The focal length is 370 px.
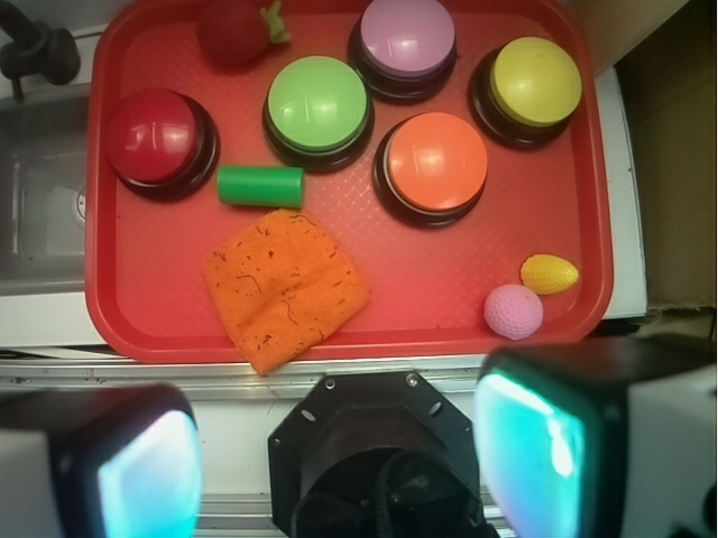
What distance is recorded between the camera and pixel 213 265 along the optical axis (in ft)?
0.869

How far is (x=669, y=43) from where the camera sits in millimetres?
262

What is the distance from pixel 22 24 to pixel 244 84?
17.9 centimetres

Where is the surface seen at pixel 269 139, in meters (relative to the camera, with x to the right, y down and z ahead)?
(-0.054, -0.103, 0.281)

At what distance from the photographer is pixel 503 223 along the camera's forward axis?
11.62 inches

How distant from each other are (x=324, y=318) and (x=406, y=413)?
0.293ft

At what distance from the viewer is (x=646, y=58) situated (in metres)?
0.289

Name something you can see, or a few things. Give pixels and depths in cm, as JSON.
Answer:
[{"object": "pale green button", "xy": [319, 107], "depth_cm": 26.0}, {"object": "red tray", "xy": [449, 280], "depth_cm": 29.2}, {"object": "small dark green cylinder", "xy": [261, 186], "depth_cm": 26.2}]

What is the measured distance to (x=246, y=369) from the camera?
0.933ft

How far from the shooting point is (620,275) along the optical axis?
299mm

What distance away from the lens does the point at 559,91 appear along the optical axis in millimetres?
266

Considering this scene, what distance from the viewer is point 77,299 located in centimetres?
29.0

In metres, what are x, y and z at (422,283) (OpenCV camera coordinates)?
(0.064, 0.007, 0.292)

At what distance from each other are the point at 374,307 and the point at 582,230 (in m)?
0.184

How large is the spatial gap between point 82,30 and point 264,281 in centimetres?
28.0
